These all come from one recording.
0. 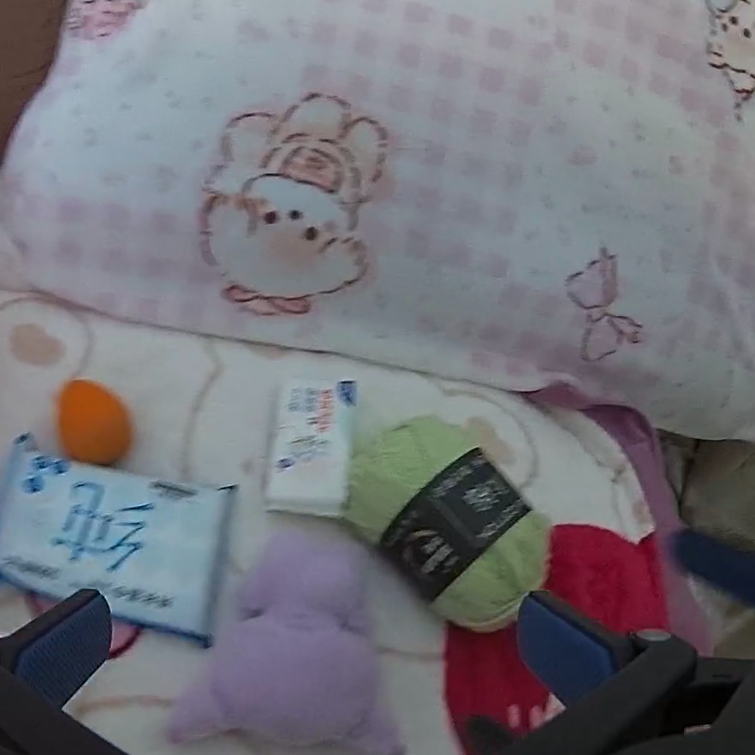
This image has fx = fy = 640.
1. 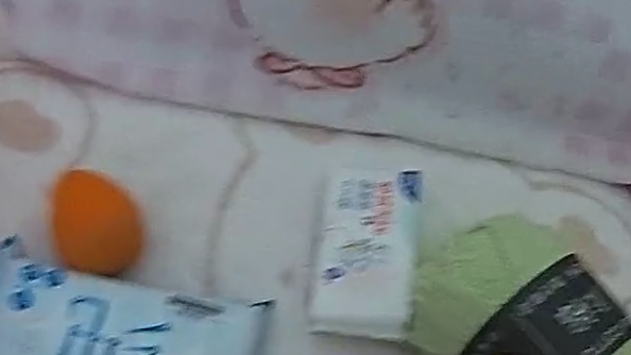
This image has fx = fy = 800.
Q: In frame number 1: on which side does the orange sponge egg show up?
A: left
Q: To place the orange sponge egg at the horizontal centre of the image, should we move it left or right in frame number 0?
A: right
